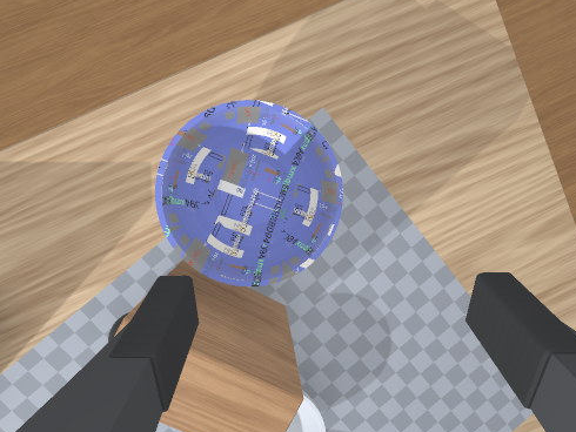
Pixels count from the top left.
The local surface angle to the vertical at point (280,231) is 42 deg.
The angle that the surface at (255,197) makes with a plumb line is 90 deg.
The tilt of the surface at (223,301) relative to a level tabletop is 90 deg.
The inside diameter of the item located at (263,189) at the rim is 0.116 m.
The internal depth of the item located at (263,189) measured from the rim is 0.059 m.
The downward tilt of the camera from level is 83 deg.
